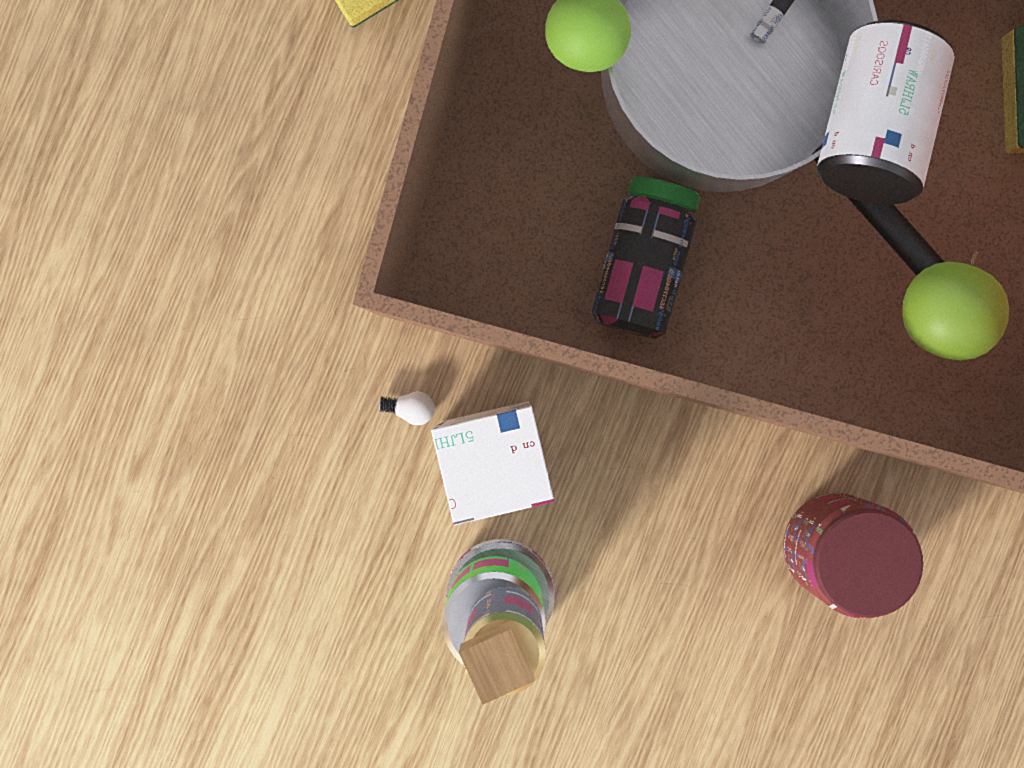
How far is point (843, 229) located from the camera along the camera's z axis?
1.343 metres

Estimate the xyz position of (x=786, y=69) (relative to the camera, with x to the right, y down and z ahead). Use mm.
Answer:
(218, -250, 1337)

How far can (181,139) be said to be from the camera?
134.5 centimetres

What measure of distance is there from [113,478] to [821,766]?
61.2 cm

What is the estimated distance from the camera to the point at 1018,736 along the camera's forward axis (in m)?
1.349

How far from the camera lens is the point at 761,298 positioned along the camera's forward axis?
1343 millimetres

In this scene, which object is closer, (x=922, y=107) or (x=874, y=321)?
(x=922, y=107)

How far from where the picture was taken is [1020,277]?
134.3cm

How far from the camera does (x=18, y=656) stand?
1.348 m

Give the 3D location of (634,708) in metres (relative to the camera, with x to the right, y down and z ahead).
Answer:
(0.098, 0.260, 1.349)

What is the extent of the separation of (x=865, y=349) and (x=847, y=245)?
0.276 ft

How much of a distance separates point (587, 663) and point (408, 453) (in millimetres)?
221

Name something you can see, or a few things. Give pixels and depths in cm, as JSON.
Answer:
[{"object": "battery", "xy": [770, 19], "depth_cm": 132.3}, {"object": "jar", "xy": [646, 257], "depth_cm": 128.2}]

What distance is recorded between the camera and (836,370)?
134.4cm

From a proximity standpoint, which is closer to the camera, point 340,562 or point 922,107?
point 922,107

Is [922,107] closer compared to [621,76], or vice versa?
[922,107]

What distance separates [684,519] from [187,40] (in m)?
0.552

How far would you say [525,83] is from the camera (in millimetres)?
1342
